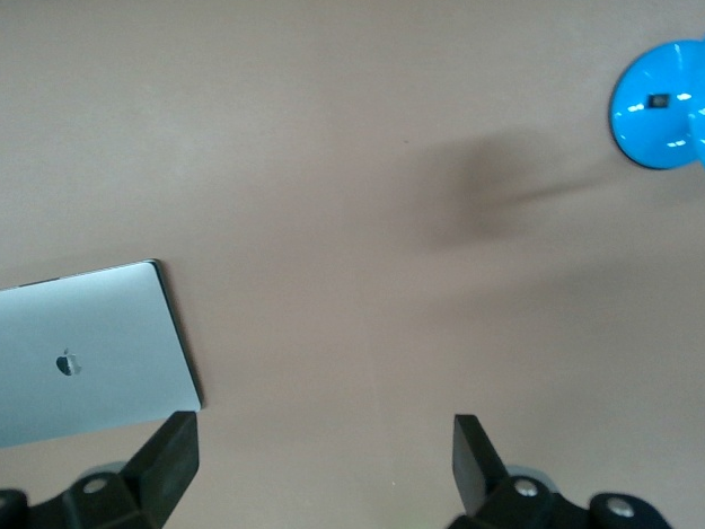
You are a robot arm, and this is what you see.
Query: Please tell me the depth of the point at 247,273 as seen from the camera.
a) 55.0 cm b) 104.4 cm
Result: a
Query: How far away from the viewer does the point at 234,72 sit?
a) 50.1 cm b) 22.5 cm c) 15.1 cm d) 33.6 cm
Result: a
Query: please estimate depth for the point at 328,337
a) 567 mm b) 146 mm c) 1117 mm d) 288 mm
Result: a
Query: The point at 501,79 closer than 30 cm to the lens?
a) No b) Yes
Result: a
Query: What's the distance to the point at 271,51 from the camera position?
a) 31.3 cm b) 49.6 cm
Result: b
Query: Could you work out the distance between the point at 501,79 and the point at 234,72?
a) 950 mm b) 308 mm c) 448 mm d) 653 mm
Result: b
